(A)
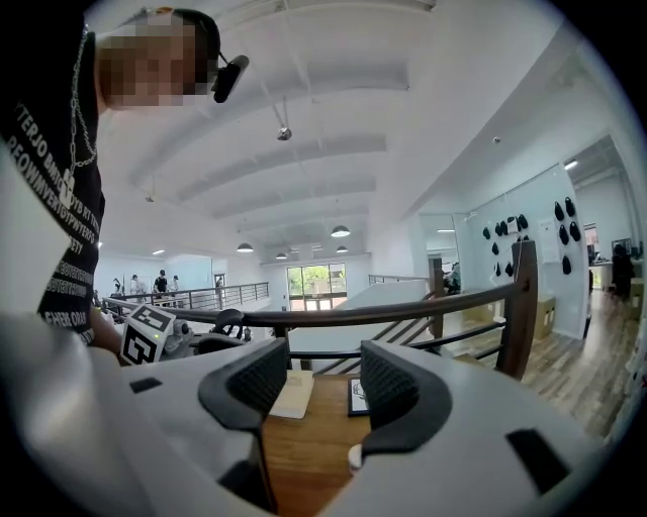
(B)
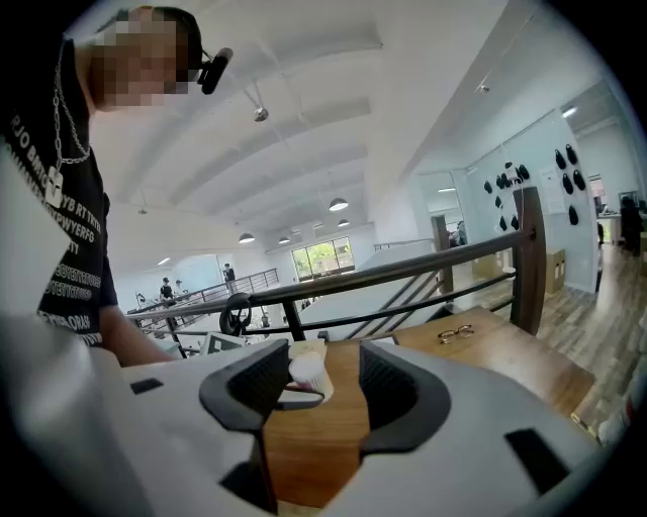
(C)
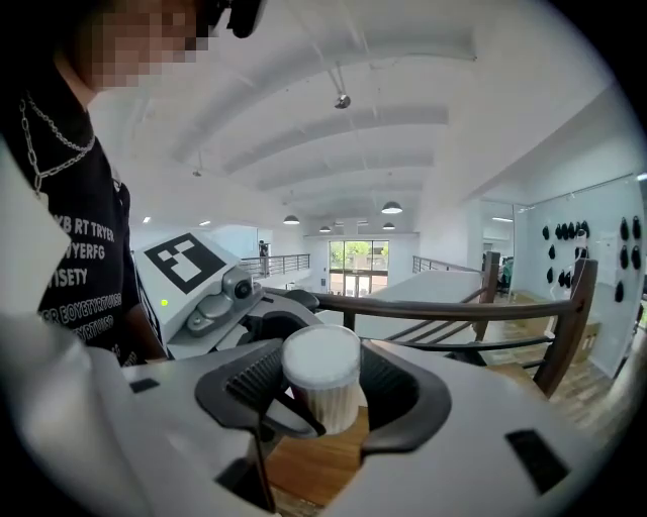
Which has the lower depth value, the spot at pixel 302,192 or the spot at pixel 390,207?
The spot at pixel 390,207.
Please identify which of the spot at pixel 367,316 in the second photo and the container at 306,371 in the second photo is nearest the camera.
The container at 306,371 in the second photo.
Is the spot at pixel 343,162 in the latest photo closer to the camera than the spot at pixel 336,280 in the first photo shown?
Yes.
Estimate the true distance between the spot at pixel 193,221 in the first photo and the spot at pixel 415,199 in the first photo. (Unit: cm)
595 cm.
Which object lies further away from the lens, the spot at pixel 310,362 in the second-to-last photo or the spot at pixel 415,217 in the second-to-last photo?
The spot at pixel 415,217 in the second-to-last photo.
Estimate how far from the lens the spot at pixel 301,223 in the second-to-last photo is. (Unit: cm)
532 cm.
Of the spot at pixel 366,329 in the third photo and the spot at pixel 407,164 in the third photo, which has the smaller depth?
The spot at pixel 366,329 in the third photo.
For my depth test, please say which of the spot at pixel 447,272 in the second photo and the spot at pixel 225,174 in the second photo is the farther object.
The spot at pixel 225,174 in the second photo.
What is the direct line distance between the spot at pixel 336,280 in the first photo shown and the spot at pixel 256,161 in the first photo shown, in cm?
430 cm.
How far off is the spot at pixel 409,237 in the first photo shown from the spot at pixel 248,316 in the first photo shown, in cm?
323 cm.
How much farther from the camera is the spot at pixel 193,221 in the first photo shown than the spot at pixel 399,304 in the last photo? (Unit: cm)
332 cm.
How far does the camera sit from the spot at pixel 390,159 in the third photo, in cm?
313 cm.
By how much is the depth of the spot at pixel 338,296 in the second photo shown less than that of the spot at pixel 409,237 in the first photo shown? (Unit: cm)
82 cm.
